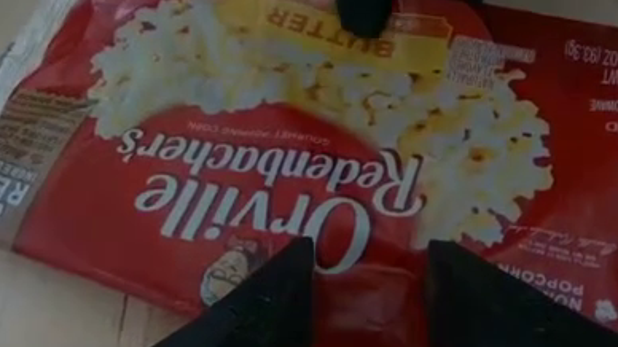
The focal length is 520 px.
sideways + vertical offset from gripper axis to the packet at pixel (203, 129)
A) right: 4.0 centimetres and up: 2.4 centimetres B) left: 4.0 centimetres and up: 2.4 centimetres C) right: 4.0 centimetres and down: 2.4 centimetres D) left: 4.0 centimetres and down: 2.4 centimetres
B) left: 4.0 centimetres and up: 2.4 centimetres

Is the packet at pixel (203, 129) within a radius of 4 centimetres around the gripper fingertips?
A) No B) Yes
A) No

